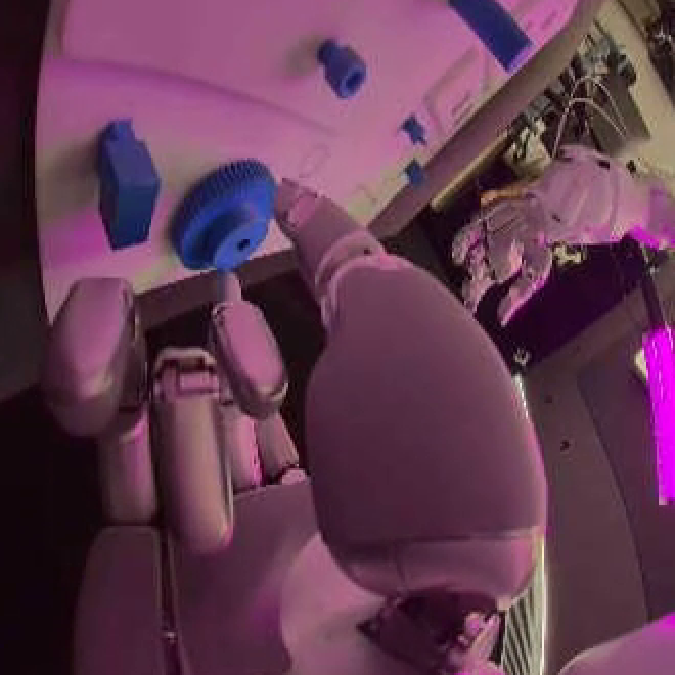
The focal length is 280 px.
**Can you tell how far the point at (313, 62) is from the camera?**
0.078 m

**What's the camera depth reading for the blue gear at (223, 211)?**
0.114 m

